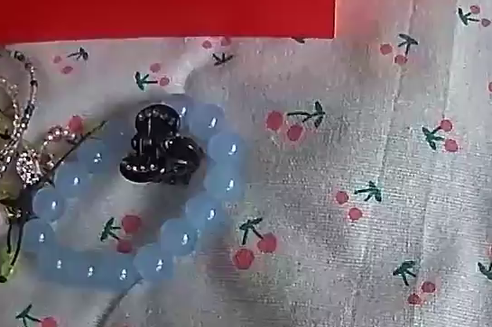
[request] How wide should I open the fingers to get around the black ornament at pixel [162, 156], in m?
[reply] 0.023m
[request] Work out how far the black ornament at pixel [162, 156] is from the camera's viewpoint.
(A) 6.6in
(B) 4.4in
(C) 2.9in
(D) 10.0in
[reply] A
